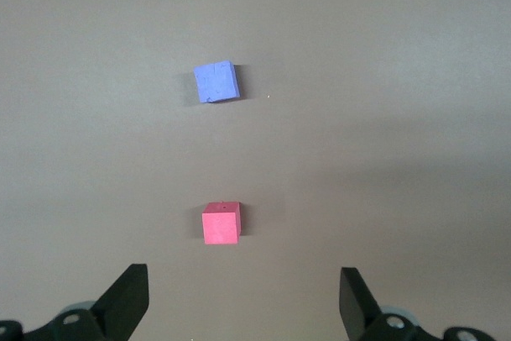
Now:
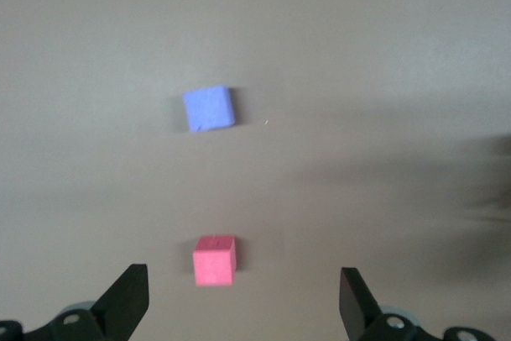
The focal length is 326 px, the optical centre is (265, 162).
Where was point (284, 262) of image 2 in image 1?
[285, 226]
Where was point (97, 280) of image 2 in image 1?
[114, 243]
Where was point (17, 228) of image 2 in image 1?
[42, 195]
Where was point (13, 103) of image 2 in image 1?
[40, 80]
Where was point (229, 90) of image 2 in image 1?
[235, 65]
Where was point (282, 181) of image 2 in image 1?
[283, 150]
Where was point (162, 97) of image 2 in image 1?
[174, 74]
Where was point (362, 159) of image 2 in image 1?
[356, 129]
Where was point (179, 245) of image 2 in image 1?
[189, 210]
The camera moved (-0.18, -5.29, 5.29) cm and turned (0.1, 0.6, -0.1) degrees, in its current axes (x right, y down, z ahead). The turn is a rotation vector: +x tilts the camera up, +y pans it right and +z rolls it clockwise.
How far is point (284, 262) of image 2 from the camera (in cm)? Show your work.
Same point in image 1: (285, 226)
Lens distortion: small
Without the rotation = (285, 226) rotated by (-0.1, -0.6, 0.1) degrees = (281, 227)
Disparity in y = 227 - 262 = -35 px
Pixels from centre = 227 - 162 = 65 px
Depth = (focal length * move down - pixels from centre * move ahead) / disparity = (326 * (-5.29) - 65 * 5.29) / (-35) = (-1724.54 - 343.85) / (-35) = -2068.39 / (-35) = 59.1 cm
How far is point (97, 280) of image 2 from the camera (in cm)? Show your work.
Same point in image 1: (114, 243)
Lens distortion: small
Without the rotation = (114, 243) rotated by (-0.1, -0.6, 0.1) degrees = (110, 244)
Disparity in y = 244 - 280 = -36 px
Pixels from centre = 244 - 162 = 82 px
Depth = (focal length * move down - pixels from centre * move ahead) / disparity = (326 * (-5.29) - 82 * 5.29) / (-36) = (-1724.54 - 433.78) / (-36) = -2158.32 / (-36) = 60.0 cm
